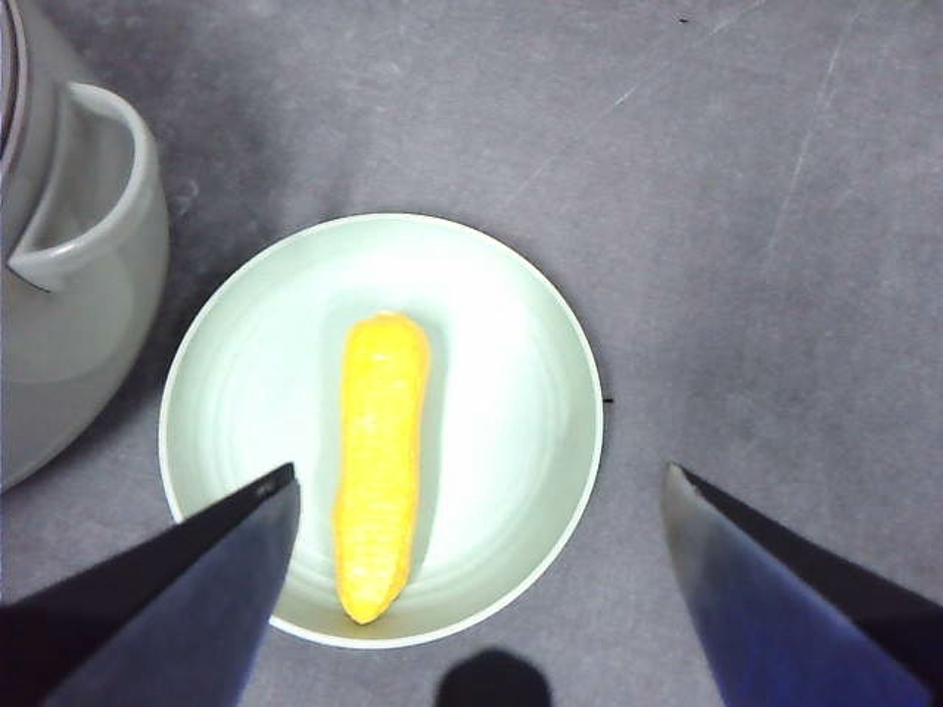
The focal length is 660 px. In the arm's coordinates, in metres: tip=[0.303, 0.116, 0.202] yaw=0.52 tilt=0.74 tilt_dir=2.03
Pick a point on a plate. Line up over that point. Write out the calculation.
Plate: pixel (516, 427)
Where the gripper would land: (455, 553)
Gap right in the image ≈ 0.028 m
Gap up in the image ≈ 0.059 m
Image right, in the arm's axes = (cos(yaw), sin(yaw)) = (cos(0.52), sin(0.52)) = (0.868, 0.497)
Image up, in the arm's axes = (-sin(yaw), cos(yaw)) = (-0.497, 0.868)
Move = gap right × image right + gap up × image up = 0.028 × (0.868, 0.497) + 0.059 × (-0.497, 0.868) = (-0.005, 0.065) m
New position = tip + move = (0.303, 0.116) + (-0.005, 0.065) = (0.298, 0.181) m
Length of the move = √((-0.005)² + 0.065²) = 0.065 m
Lined up before moving (within 0.02 m)? 0.065 ≥ 0.02, so no
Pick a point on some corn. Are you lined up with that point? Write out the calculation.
Corn: pixel (379, 463)
Where the gripper would land: (455, 553)
Gap right in the image ≈ -0.035 m
Gap up in the image ≈ 0.034 m
Image right, in the arm's axes = (cos(yaw), sin(yaw)) = (cos(0.52), sin(0.52)) = (0.868, 0.497)
Image up, in the arm's axes = (-sin(yaw), cos(yaw)) = (-0.497, 0.868)
Move = gap right × image right + gap up × image up = -0.035 × (0.868, 0.497) + 0.034 × (-0.497, 0.868) = (-0.047, 0.012) m
New position = tip + move = (0.303, 0.116) + (-0.047, 0.012) = (0.256, 0.128) m
Length of the move = √((-0.047)² + 0.012²) = 0.049 m
Lined up (within 0.02 m)? 0.049 ≥ 0.02, so no
